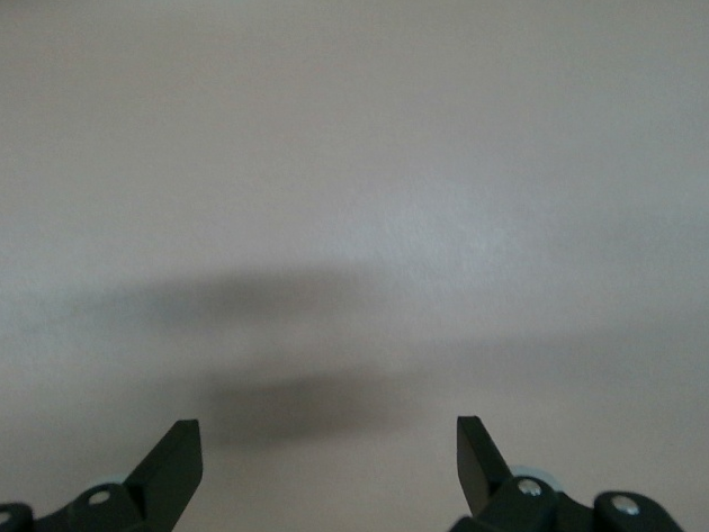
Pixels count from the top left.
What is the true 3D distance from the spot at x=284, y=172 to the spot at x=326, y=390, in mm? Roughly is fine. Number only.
140

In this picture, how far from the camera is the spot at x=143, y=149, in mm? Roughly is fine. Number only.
276

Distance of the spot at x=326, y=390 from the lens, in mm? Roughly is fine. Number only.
274

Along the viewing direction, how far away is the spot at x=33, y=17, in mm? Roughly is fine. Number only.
276

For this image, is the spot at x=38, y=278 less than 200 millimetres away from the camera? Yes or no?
No

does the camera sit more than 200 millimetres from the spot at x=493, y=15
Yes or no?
Yes

